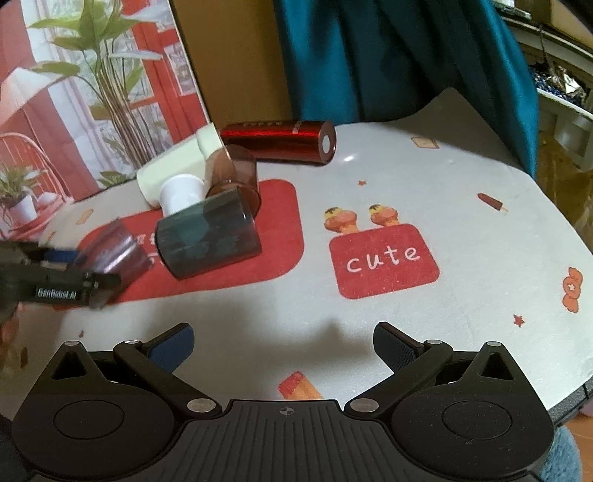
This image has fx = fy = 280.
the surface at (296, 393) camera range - 17.6 centimetres
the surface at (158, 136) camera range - 61.6 centimetres
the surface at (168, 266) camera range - 24.1 centimetres
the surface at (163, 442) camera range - 4.2 centimetres
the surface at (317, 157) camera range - 34.6 centimetres
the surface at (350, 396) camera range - 16.7 centimetres
